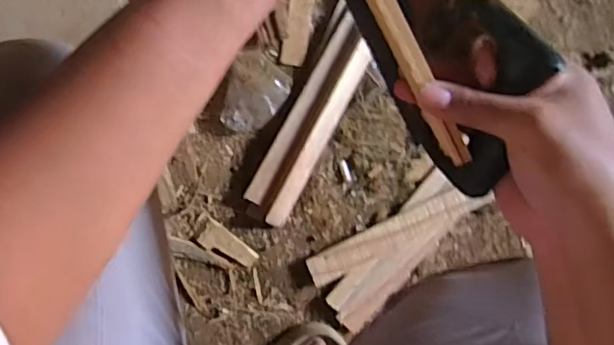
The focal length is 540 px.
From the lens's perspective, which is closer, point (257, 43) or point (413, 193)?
point (257, 43)

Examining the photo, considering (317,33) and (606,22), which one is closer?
(317,33)

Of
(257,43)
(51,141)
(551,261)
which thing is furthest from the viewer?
(257,43)

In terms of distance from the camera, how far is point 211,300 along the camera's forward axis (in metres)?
0.720

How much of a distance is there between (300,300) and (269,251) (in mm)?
80

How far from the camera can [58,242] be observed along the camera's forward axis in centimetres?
26.6

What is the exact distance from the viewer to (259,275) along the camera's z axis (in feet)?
2.389

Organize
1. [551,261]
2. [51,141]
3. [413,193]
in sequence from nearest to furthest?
[51,141] < [551,261] < [413,193]

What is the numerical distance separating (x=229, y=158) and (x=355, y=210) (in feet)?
0.607

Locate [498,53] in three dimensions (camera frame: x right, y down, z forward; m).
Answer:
(0.120, -0.077, 0.354)

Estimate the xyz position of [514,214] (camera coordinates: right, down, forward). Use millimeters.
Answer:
(129, 25, 367)

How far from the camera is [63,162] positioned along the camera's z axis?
10.17 inches

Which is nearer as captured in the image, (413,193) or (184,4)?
(184,4)

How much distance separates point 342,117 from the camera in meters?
0.722

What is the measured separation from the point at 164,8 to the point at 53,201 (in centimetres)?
11.4

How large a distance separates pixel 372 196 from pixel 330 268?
0.364ft

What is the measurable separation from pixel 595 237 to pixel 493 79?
0.106m

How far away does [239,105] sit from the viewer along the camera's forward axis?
2.222 feet

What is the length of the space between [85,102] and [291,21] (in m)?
0.472

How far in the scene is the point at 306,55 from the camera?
69.8 cm

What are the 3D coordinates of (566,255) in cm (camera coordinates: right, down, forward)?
(15.1, 4.7, 34.8)

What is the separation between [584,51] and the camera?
31.23 inches

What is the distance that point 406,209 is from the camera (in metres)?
0.755
